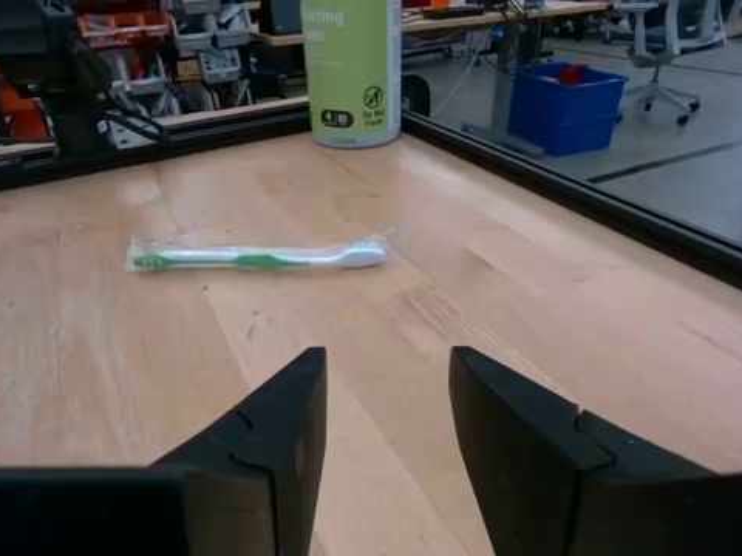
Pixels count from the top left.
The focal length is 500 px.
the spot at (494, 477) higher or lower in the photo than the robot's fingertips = lower
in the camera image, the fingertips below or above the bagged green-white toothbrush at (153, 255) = below
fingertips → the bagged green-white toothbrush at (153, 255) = 31.3 cm
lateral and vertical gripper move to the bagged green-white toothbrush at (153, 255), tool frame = left by 15.2 cm, down by 6.1 cm
